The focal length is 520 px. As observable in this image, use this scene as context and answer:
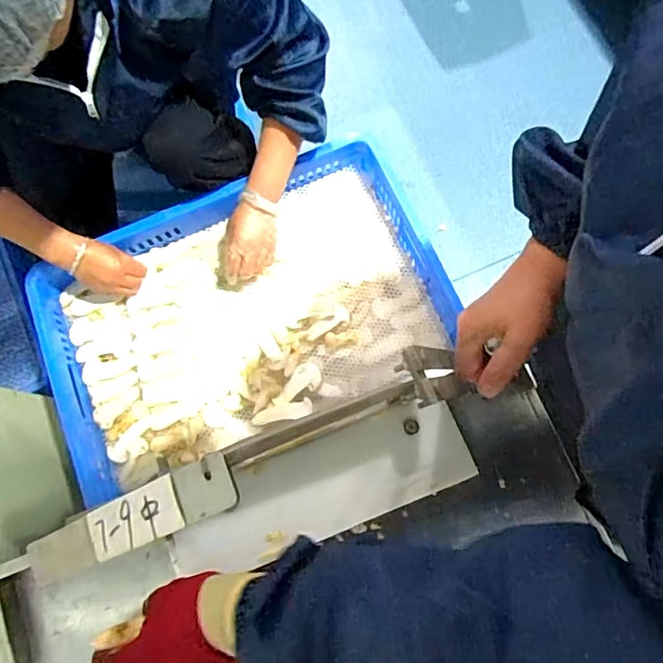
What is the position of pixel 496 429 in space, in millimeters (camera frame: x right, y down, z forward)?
(179, 106, 567)

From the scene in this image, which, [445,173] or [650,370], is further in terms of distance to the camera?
[445,173]

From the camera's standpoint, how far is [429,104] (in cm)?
150.4

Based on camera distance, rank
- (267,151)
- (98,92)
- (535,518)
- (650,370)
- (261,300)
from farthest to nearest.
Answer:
(261,300) > (267,151) > (98,92) > (535,518) > (650,370)

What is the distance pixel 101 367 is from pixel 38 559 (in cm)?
50.5

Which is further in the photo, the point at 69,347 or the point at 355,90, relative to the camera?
the point at 355,90

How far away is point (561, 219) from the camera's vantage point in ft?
1.342

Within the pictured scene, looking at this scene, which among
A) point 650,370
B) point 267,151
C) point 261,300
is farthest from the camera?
point 261,300

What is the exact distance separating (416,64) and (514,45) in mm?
285

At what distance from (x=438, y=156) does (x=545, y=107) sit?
1.090 feet

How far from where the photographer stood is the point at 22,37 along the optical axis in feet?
1.284

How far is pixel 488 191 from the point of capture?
1.439m

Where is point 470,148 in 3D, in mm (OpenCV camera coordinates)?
(391, -514, 1464)

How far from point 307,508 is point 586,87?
4.746 feet

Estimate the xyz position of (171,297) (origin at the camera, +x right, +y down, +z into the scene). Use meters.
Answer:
(-0.259, -0.055, 0.843)

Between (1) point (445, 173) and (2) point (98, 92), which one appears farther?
(1) point (445, 173)

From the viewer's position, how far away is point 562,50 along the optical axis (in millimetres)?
1480

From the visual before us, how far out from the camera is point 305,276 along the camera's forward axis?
849 mm

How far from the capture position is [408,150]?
147.7 centimetres

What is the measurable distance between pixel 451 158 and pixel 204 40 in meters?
0.985

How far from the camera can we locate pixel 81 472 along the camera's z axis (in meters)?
0.745

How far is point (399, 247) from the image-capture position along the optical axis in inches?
33.55

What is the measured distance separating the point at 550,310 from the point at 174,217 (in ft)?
1.959
